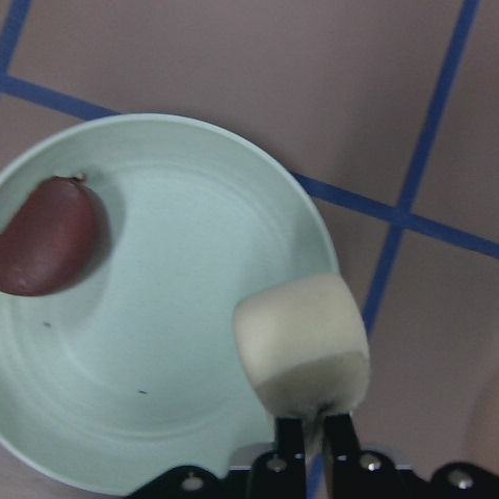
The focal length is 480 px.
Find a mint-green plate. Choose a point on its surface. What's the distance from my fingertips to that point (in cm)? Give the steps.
Where the fingertips would meet: pixel (308, 423), depth ≈ 16.0 cm
Mint-green plate: pixel (107, 379), depth ≈ 26.7 cm
Forward = object depth - fingertip depth = 26.7 - 16.0 = 10.7 cm
Right of the fingertips ≈ -10.4 cm
Down from the fingertips ≈ 1.5 cm
Straight-line distance = √(forward² + right² + down²) = √(10.7² + (-10.4)² + 1.5²) = 15.0 cm
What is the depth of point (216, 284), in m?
0.274
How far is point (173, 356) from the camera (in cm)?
27.2
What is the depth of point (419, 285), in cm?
29.5
